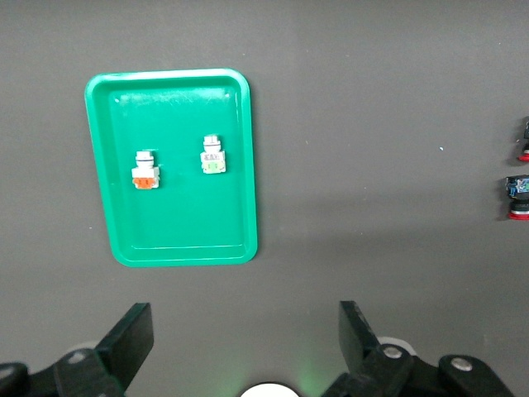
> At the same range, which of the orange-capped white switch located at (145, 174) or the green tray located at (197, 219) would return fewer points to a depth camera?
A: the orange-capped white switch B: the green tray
A
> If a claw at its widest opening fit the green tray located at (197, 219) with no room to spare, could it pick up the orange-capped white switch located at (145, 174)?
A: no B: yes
B
